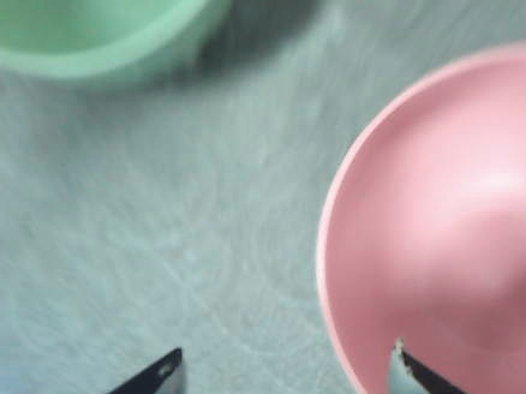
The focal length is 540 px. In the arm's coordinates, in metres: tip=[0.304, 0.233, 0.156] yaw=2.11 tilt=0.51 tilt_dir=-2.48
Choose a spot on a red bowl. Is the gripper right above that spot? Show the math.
Red bowl: at (507, 234)
Going straight down, the gripper lands at: (304, 346)
Error right in the picture ≈ 0.094 m
Error up in the picture ≈ 0.053 m
Picture right, in the arm's axes = (cos(yaw), sin(yaw)) = (cos(2.11), sin(2.11)) = (-0.513, 0.858)
Picture up, in the arm's axes = (-sin(yaw), cos(yaw)) = (-0.858, -0.513)
Move = error right × picture right + error up × picture up = 0.094 × (-0.513, 0.858) + 0.053 × (-0.858, -0.513) = (-0.094, 0.053) m
Goal = tip + move = (0.304, 0.233) + (-0.094, 0.053) = (0.210, 0.286) m
Distance to move = √((-0.094)² + 0.053²) = 0.108 m
Lined up (within 0.02 m)? 0.108 ≥ 0.02, so no
